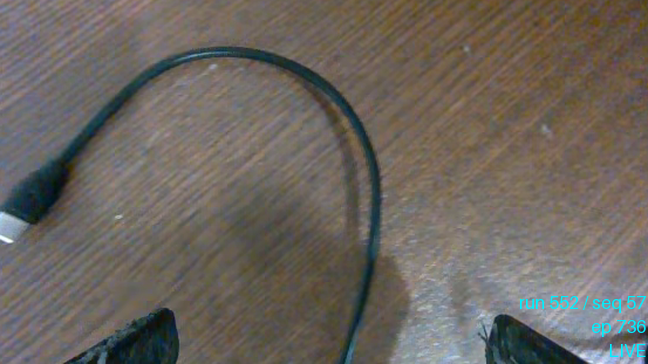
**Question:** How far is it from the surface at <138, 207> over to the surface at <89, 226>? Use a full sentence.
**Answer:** The straight-line distance between the surface at <138, 207> and the surface at <89, 226> is 18 mm.

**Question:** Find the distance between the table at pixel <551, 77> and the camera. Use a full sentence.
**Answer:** The table at pixel <551, 77> appears at a camera distance of 145 mm.

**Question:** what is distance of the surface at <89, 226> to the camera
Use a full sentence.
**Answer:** The surface at <89, 226> has a depth from the camera of 134 mm.

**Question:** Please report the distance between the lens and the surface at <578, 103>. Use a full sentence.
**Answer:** The distance between the lens and the surface at <578, 103> is 142 mm.

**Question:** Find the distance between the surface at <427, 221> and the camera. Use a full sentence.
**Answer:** Seen from the camera, the surface at <427, 221> lies at a depth of 132 mm.

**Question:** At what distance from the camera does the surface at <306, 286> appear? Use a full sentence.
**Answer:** The picture puts the surface at <306, 286> at a depth of 128 mm.

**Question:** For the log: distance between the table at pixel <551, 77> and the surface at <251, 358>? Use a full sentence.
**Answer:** The distance separating the table at pixel <551, 77> and the surface at <251, 358> is roughly 151 mm.

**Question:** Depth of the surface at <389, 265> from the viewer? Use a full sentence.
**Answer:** The distance from the camera to the surface at <389, 265> is 129 mm.

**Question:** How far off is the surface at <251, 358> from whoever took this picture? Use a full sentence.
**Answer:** The distance from the camera to the surface at <251, 358> is 122 mm.

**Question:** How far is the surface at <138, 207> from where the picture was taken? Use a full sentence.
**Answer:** As far as I can tell, the surface at <138, 207> is 135 mm from the camera.

